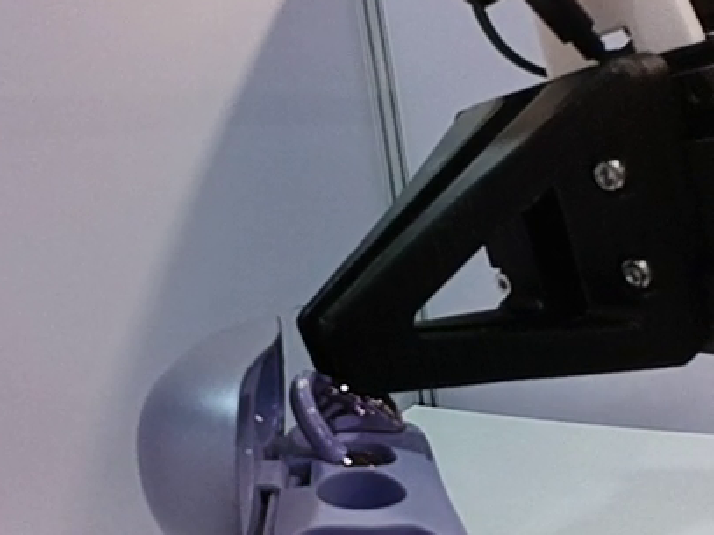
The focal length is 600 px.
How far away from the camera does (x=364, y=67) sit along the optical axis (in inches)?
36.96

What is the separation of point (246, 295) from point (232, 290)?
0.024 metres

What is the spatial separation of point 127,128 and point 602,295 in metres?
0.594

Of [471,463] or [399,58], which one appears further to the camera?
[399,58]

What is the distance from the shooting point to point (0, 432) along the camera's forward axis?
1.591 feet

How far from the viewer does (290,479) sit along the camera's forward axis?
90 millimetres

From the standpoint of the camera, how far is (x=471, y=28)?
0.856 meters

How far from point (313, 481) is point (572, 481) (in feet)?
2.173

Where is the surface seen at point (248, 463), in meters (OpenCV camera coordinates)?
(-0.016, 0.028, 0.082)

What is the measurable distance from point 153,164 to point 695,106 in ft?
2.004

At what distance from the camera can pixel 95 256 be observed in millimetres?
576

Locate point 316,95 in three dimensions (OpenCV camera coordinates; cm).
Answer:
(-5.9, -25.1, 84.9)

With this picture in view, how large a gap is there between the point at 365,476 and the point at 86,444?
567mm

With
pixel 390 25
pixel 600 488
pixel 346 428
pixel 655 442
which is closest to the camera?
pixel 346 428

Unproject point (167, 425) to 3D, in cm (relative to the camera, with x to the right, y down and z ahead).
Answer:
(-2.8, 2.3, 8.2)

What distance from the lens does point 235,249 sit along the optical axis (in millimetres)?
727

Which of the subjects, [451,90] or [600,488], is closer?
[600,488]

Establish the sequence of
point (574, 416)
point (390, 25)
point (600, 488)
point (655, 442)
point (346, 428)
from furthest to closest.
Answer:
point (390, 25), point (574, 416), point (655, 442), point (600, 488), point (346, 428)

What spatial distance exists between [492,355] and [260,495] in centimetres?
5.1

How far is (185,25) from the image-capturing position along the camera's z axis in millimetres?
662

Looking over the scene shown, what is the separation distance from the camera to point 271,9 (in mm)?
775

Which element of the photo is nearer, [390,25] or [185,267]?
[185,267]

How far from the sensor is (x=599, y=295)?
0.387 feet
